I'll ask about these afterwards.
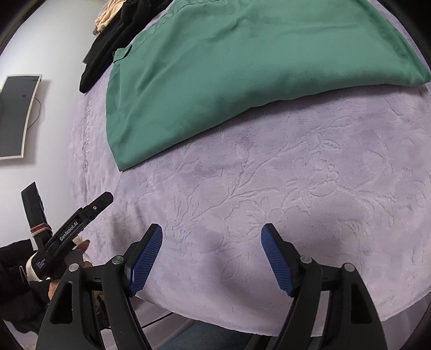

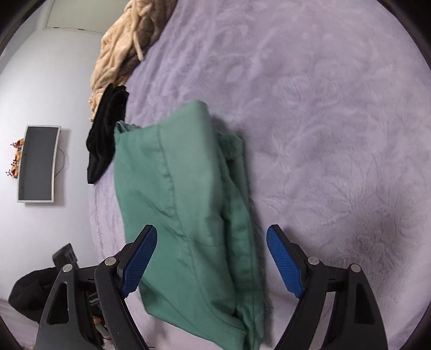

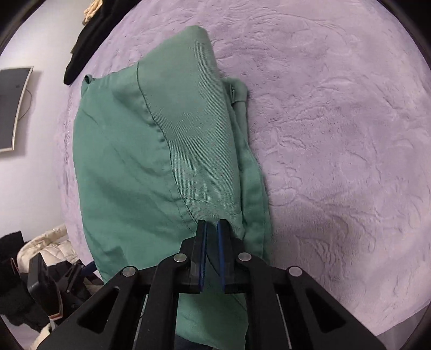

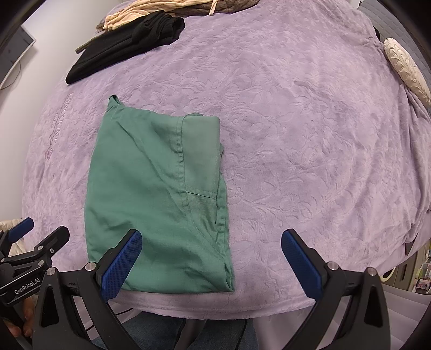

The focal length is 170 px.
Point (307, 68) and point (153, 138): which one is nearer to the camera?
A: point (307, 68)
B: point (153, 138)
B: point (153, 138)
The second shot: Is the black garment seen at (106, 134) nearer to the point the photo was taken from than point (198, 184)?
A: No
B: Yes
A: No
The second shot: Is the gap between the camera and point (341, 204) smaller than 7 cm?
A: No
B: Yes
A: No
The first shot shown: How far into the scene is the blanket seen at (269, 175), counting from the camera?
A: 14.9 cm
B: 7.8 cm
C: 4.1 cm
A: 14.9 cm
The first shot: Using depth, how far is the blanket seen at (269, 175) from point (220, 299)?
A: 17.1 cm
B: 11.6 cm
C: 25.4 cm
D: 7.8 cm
A: 17.1 cm
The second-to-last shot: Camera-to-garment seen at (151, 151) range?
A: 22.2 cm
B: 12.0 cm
B: 12.0 cm
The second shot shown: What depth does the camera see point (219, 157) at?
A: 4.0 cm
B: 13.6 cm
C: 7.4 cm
B: 13.6 cm
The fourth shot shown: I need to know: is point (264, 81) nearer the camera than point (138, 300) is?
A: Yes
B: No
B: No
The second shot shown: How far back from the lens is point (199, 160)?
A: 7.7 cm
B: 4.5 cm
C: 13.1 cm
C: 13.1 cm
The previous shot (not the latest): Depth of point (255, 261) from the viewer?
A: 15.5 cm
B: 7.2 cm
B: 7.2 cm
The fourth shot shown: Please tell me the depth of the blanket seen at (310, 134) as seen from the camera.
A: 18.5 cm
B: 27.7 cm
B: 27.7 cm
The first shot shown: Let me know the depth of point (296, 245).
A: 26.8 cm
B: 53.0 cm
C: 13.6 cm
C: 13.6 cm
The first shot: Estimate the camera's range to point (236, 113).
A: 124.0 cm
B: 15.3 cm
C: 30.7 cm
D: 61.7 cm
B: 15.3 cm
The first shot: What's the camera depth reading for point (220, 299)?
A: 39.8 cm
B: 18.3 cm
B: 18.3 cm
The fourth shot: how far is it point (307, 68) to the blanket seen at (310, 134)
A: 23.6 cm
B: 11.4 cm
A: 23.6 cm
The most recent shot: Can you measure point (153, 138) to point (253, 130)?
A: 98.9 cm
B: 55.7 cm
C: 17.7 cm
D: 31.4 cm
C: 17.7 cm
